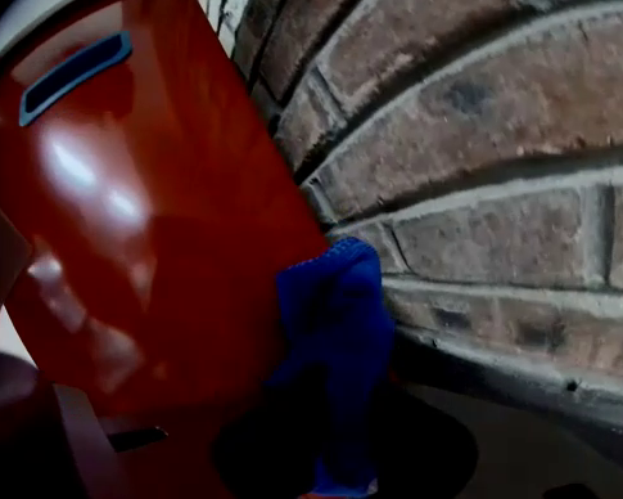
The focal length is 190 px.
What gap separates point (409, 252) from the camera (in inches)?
4.91

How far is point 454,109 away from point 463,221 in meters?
0.054

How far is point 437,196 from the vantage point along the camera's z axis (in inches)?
3.51

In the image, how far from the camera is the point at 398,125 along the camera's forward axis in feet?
0.289

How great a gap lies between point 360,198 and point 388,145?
46 millimetres

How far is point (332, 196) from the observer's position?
168 mm

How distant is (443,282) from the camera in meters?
0.109

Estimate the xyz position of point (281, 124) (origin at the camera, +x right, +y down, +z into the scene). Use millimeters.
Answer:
(-30, -117, 173)

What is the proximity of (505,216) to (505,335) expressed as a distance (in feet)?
0.260

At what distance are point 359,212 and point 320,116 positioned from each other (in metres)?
0.077

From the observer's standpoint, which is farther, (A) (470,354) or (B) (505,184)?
(A) (470,354)

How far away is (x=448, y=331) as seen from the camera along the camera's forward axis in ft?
0.398

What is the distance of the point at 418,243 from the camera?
0.376ft

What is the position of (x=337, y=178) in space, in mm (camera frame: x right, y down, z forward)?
(19, -56, 150)

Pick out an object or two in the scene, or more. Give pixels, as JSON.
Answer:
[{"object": "blue cloth", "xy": [341, 322]}, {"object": "wall", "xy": [550, 142]}]

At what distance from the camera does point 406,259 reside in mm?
130

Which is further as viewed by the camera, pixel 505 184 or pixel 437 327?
pixel 437 327

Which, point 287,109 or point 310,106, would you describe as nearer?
point 310,106
